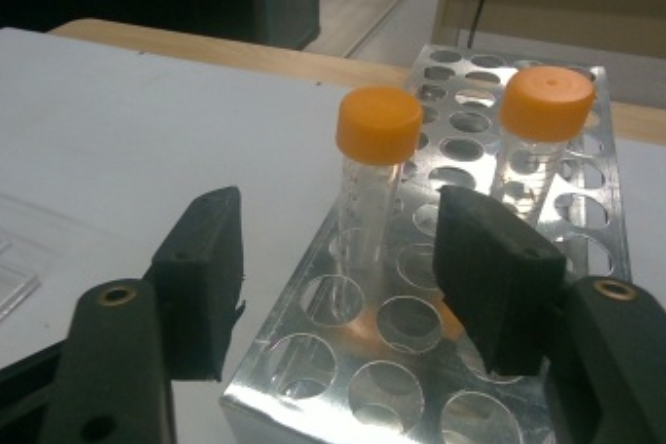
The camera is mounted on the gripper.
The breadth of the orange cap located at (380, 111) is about 2.0cm.
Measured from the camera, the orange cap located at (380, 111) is 10.4cm away.
